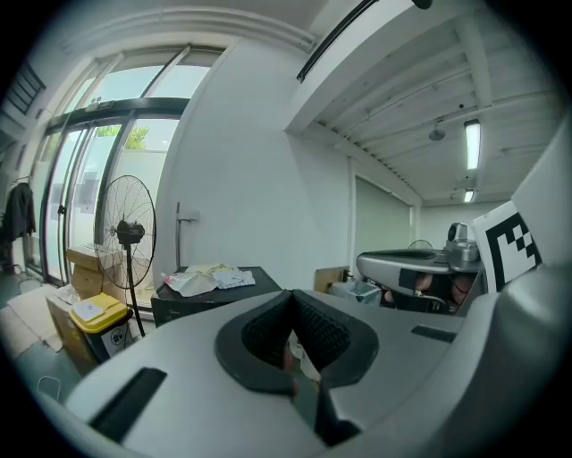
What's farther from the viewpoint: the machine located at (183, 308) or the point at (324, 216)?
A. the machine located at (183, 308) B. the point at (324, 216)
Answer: B
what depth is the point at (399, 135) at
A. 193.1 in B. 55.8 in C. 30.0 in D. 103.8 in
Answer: B
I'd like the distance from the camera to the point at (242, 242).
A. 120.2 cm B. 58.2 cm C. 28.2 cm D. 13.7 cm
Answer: A
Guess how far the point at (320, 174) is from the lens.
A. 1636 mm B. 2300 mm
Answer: A
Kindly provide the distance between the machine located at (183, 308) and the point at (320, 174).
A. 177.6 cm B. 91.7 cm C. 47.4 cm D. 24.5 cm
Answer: A
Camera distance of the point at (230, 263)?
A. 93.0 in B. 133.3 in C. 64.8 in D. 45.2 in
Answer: D
